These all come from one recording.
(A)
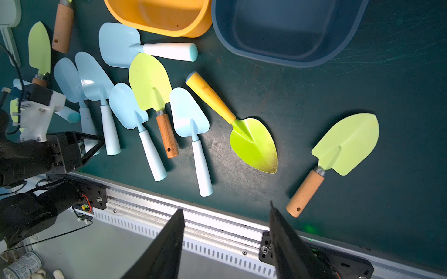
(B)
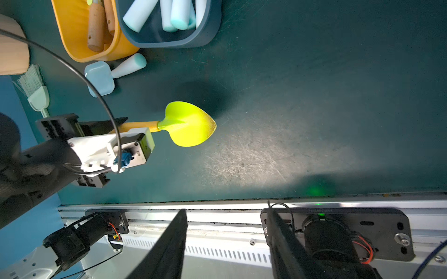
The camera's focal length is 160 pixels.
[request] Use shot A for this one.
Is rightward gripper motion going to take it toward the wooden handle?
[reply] yes
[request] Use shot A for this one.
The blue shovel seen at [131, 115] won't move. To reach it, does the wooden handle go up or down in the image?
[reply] up
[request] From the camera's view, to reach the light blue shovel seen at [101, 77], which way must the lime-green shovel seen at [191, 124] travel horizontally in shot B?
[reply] left
